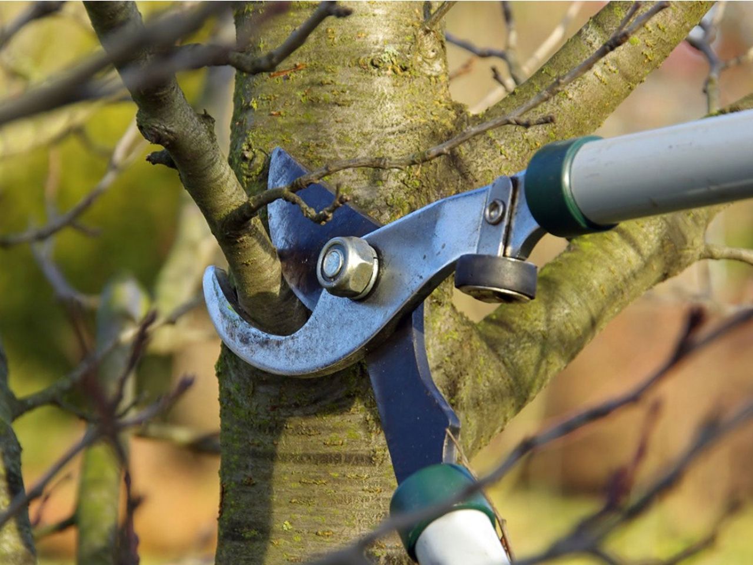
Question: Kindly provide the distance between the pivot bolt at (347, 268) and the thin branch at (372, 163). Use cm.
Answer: 5.5 cm

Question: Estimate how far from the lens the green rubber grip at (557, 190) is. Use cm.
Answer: 51.2 cm

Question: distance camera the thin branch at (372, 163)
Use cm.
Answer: 55.2 cm

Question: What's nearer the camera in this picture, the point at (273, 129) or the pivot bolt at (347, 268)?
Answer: The pivot bolt at (347, 268)

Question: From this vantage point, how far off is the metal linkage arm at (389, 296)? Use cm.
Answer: 58.8 cm

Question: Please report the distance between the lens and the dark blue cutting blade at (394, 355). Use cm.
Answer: 59.2 cm

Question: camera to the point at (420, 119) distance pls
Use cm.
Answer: 67.6 cm

